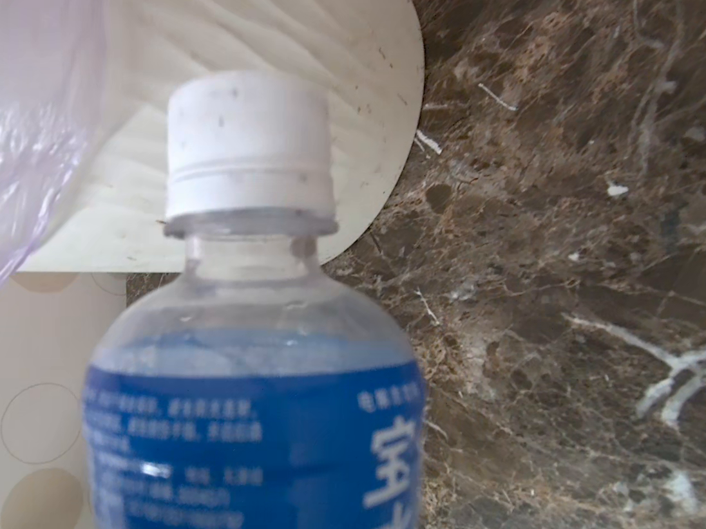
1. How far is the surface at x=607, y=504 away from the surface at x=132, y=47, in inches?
Roughly 10.4in
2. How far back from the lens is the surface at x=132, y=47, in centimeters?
Roughly 13.9cm
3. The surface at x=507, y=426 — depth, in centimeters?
Roughly 24.3cm
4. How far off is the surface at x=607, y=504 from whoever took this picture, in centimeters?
Roughly 21.4cm
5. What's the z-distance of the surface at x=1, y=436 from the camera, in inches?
Roughly 18.6in
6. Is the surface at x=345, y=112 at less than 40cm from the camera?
Yes
